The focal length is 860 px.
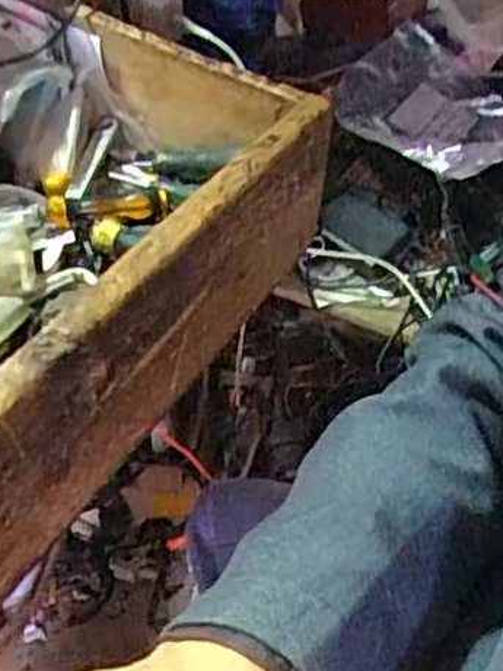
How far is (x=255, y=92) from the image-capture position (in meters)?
0.57

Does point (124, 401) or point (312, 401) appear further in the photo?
point (312, 401)

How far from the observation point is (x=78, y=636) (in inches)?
40.60

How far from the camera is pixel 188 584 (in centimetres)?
109.1

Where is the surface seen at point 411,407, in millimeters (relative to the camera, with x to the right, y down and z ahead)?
(66, 30, 351)

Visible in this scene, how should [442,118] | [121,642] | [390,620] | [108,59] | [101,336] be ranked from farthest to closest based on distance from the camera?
[121,642]
[442,118]
[108,59]
[101,336]
[390,620]

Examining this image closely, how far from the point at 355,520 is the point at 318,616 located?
42 millimetres

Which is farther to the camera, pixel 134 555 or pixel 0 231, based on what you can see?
pixel 134 555

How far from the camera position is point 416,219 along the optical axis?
34.49 inches

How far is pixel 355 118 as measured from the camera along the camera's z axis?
2.984ft

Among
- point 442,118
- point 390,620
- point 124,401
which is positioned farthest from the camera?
point 442,118

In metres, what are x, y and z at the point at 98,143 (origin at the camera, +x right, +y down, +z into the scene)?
(-0.109, -0.137, 0.625)

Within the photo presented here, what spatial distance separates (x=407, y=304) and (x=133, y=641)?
0.53 m

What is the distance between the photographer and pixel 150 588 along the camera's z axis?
1080mm

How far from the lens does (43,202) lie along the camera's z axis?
0.59m

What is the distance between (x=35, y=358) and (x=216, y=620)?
17.4 centimetres

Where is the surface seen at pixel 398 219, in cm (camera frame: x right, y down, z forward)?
(15.2, -11.9, 87.9)

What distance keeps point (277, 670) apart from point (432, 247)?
672 millimetres

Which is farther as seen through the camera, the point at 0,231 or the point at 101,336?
the point at 0,231

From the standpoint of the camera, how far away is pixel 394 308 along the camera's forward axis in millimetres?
852

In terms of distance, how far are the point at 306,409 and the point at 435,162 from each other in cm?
35.6

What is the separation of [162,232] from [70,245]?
0.15 meters

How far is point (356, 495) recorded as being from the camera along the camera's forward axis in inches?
12.06
